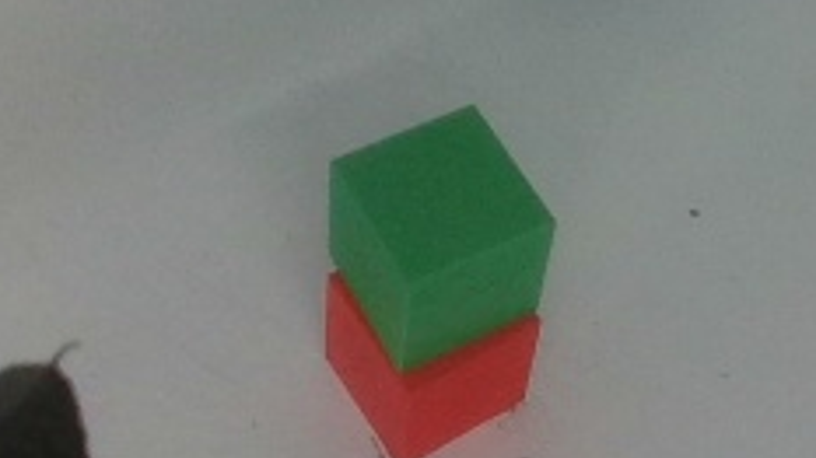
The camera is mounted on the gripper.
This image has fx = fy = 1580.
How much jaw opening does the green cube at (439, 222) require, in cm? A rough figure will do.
About 6 centimetres, judging by the image.
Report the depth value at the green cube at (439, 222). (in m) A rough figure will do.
Maybe 0.45 metres.
